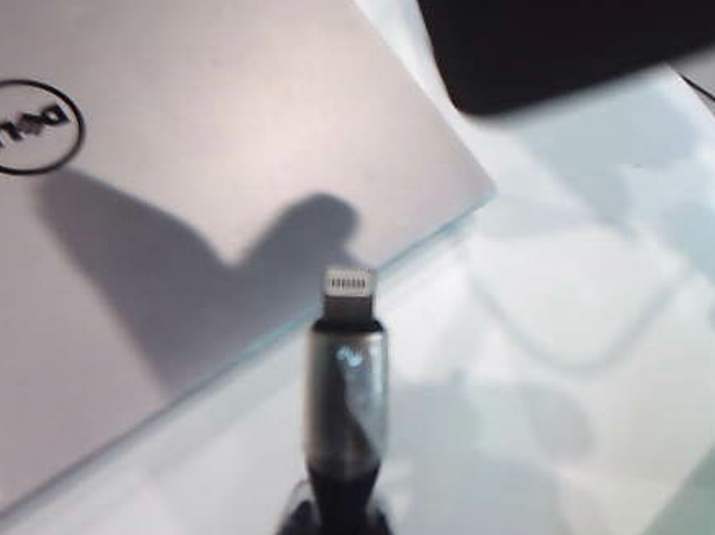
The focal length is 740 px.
The distance between the camera and the laptop at (116, 162) comes out to 28.0 centimeters.
The estimated depth of the plug at (347, 292) from the camera is 10.4 centimeters.
The distance from the camera to pixel (350, 180) is 31.3 centimeters.
The z-distance from the camera to pixel (103, 115) is 28.6 centimeters.
Pixel (228, 4) appears at a camera distance of 32.7 centimeters.
